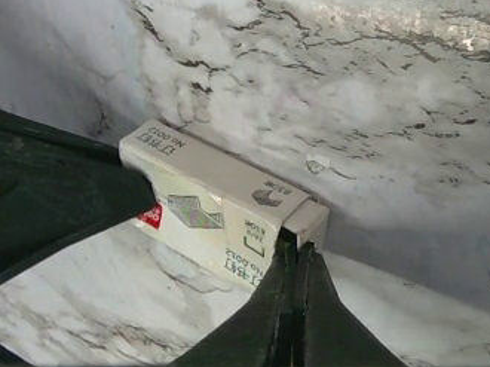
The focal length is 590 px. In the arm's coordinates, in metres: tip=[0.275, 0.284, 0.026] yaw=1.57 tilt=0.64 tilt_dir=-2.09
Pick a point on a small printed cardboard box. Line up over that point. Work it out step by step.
Small printed cardboard box: at (220, 213)
Where the gripper would land: (325, 240)
Gap right in the image ~ -0.023 m
Gap up in the image ~ 0.009 m
Image right, in the arm's axes = (cos(yaw), sin(yaw)) = (cos(1.57), sin(1.57)) = (0.001, 1.000)
Image up, in the arm's axes = (-sin(yaw), cos(yaw)) = (-1.000, 0.001)
Move = gap right * image right + gap up * image up = -0.023 * (0.001, 1.000) + 0.009 * (-1.000, 0.001) = (-0.009, -0.023) m
New position = tip + move = (0.275, 0.284) + (-0.009, -0.023) = (0.266, 0.261) m
Distance to move = sqrt((-0.009)**2 + (-0.023)**2) = 0.025 m
Lined up to begin with (within 0.02 m)? 0.025 >= 0.02, so no
